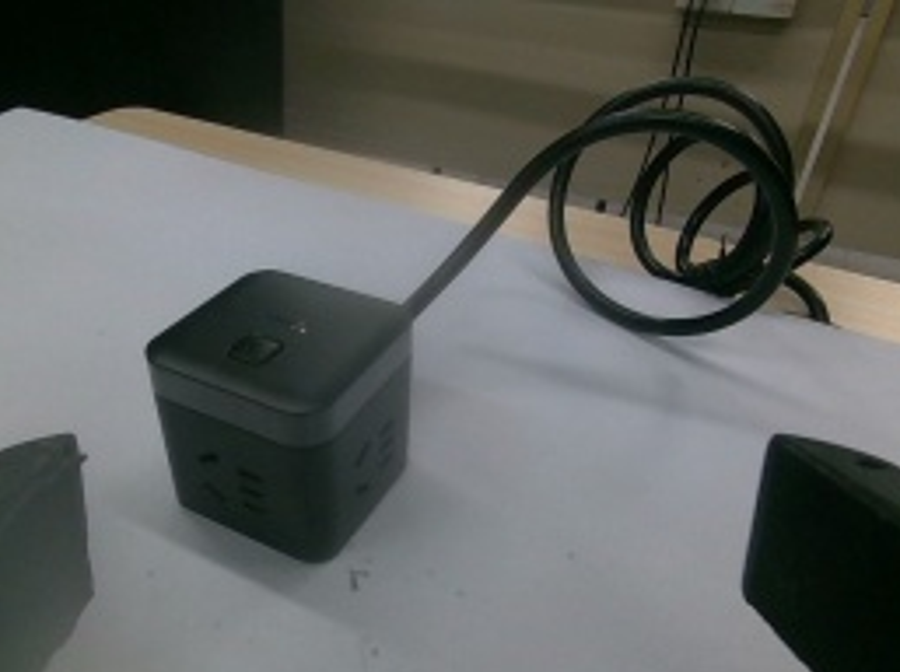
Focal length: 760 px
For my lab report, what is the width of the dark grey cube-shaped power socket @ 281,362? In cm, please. 7.4
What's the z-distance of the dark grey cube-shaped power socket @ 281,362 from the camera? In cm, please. 20.1
